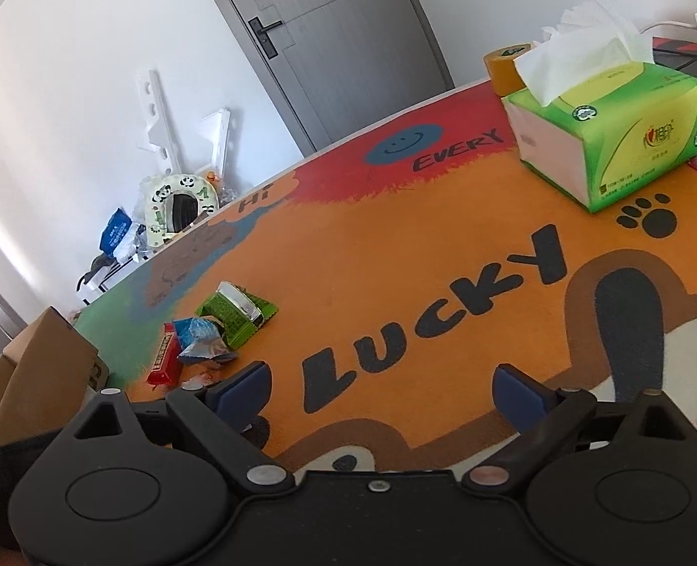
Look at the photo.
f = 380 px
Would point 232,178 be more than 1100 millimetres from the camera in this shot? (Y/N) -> Y.
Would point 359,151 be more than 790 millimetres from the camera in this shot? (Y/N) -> N.
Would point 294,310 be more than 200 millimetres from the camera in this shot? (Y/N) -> Y.
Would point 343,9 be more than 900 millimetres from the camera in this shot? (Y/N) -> Y.
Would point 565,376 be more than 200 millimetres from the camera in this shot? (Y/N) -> N.
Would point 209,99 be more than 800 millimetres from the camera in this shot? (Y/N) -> Y.
